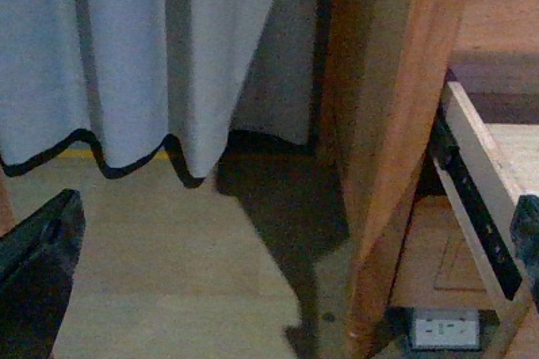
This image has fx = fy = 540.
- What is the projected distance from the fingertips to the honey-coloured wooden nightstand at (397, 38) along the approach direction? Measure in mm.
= 301
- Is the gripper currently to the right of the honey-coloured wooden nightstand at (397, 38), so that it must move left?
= No.
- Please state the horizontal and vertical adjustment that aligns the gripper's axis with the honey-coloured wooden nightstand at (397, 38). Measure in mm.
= right 105, down 95
